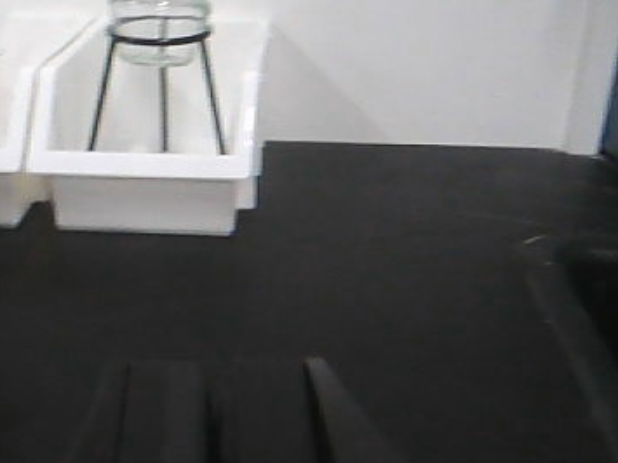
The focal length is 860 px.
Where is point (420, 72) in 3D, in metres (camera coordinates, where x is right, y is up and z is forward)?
(0.099, 0.143, 0.782)

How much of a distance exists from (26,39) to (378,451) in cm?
73.5

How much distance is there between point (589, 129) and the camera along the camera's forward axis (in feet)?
2.60

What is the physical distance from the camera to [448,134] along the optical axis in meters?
0.81

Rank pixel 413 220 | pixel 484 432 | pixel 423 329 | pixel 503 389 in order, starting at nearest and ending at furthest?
pixel 484 432, pixel 503 389, pixel 423 329, pixel 413 220

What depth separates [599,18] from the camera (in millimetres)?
753

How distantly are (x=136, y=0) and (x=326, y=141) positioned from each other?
252 mm

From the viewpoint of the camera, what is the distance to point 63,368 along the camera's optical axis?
18.24 inches

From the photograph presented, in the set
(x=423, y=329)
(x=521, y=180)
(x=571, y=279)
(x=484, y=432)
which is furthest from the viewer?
(x=521, y=180)

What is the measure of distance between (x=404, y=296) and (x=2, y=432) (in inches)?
10.17

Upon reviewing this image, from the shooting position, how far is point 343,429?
0.10 metres

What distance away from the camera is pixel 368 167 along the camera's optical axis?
29.48 inches

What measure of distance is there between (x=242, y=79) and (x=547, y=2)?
30.8 centimetres

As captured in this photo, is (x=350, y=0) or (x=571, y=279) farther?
(x=350, y=0)

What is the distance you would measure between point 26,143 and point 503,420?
35.4cm

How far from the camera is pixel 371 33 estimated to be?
767 millimetres

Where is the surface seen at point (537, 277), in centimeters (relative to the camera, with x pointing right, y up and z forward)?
(14.7, -3.0, 58.5)

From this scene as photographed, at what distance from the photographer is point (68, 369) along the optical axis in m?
0.46

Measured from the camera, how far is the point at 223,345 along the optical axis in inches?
19.32

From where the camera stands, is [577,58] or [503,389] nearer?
[503,389]

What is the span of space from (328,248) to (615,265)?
19.3cm

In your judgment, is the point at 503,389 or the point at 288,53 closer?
the point at 503,389

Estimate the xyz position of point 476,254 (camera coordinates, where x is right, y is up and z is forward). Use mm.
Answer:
(114, -16, 610)
